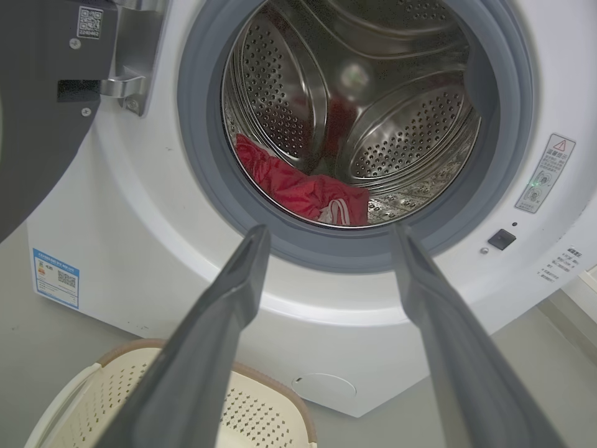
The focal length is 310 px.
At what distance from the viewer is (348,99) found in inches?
25.15

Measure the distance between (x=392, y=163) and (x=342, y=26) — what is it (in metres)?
0.312

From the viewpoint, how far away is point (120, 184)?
353mm

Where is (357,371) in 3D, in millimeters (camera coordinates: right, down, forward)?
(94, 237, 487)

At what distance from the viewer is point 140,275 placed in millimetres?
435

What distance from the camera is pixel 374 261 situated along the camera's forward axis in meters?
0.374

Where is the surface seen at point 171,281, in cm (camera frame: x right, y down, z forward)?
(-16.9, 7.7, 43.0)

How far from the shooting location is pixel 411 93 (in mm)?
611

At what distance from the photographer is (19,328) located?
0.502m

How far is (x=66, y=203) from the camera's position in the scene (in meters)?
0.382

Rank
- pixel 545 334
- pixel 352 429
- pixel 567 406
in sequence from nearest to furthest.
pixel 352 429 → pixel 567 406 → pixel 545 334

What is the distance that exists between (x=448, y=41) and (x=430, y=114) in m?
0.148

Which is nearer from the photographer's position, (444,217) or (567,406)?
(444,217)

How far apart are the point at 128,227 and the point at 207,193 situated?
0.110m

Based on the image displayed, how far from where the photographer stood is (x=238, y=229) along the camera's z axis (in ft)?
1.243

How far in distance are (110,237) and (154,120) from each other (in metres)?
0.169

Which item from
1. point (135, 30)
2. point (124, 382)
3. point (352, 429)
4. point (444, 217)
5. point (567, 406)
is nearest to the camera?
point (135, 30)

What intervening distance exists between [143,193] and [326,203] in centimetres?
29.8

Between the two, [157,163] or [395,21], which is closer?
[157,163]

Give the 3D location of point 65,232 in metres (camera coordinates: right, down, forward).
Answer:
(-0.293, 0.010, 0.412)

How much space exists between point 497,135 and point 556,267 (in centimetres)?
17.3

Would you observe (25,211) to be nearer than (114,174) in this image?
Yes

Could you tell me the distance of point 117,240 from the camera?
0.403 meters
